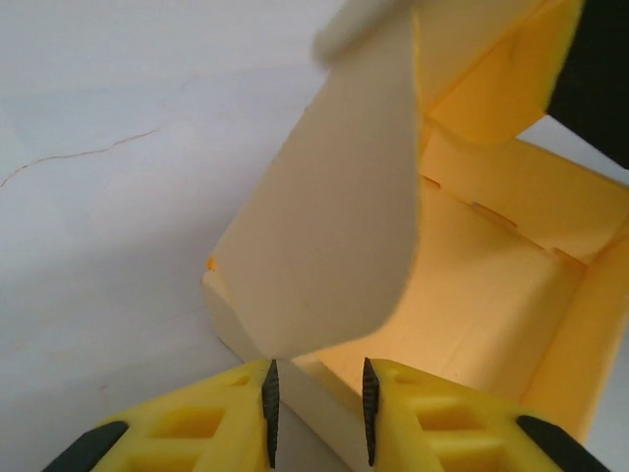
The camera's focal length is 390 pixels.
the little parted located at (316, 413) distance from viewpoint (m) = 0.119
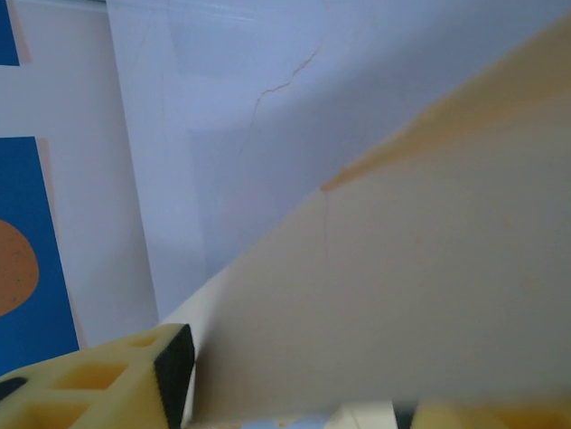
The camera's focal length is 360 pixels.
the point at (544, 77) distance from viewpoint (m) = 0.118
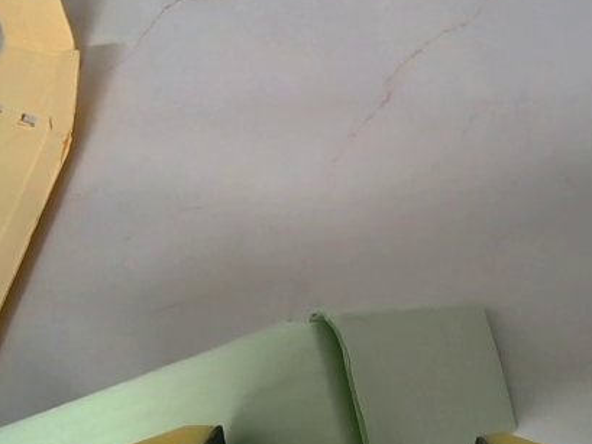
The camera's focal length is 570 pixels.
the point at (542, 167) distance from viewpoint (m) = 0.180
